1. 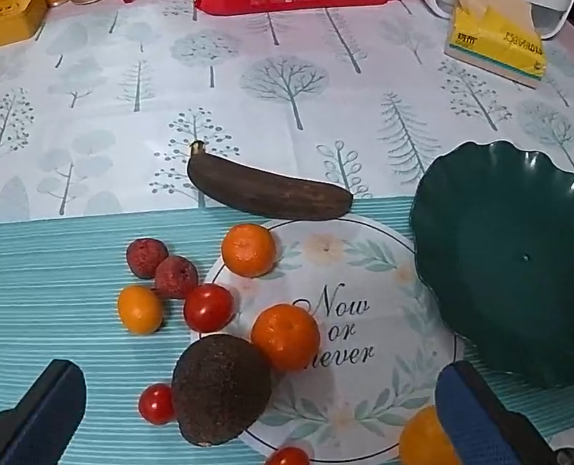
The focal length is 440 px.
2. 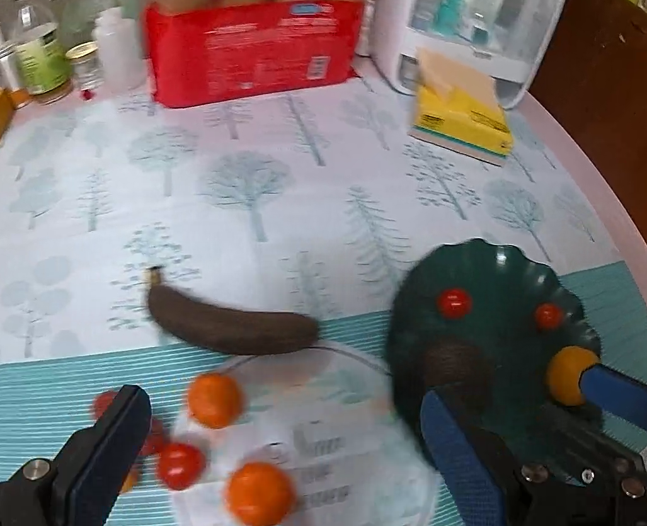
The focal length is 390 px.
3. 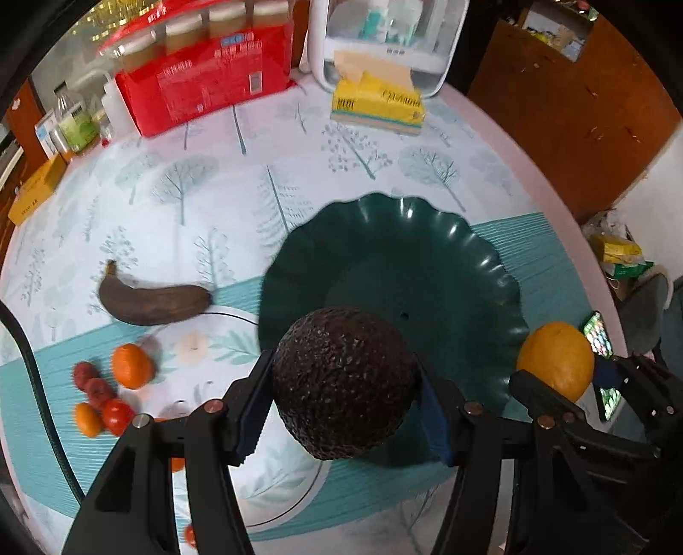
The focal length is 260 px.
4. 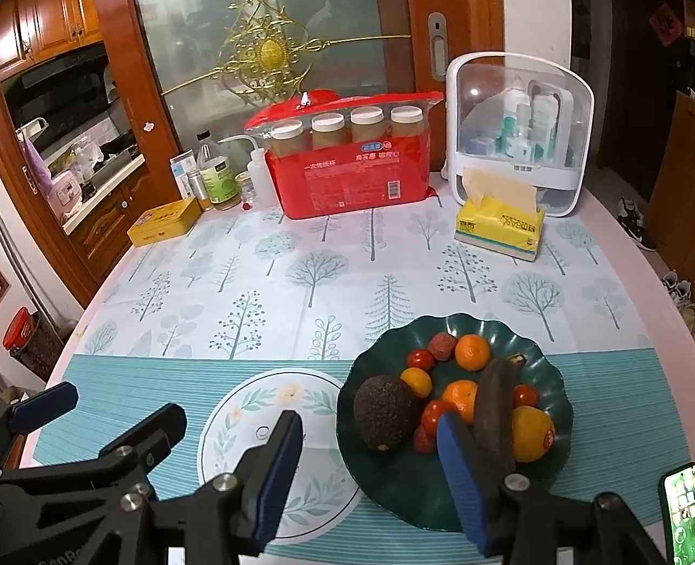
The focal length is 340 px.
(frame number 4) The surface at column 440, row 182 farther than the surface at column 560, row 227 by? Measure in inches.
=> approx. 6.2 in
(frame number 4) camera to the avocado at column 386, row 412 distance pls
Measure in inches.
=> approx. 10.5 in
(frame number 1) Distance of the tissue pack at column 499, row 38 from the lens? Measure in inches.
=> approx. 18.4 in
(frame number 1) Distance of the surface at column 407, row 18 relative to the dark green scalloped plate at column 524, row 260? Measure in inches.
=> approx. 15.6 in
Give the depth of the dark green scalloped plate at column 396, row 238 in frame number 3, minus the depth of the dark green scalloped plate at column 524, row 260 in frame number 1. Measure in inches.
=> -3.9 in
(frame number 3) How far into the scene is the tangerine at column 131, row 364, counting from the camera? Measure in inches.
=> approx. 6.0 in
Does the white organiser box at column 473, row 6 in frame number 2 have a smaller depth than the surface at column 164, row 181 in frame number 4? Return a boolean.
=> true
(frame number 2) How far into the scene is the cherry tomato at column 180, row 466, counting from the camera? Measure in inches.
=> approx. 8.2 in
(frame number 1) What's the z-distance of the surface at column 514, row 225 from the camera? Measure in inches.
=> approx. 14.3 in
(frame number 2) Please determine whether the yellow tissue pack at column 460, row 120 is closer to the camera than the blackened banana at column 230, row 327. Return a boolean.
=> false
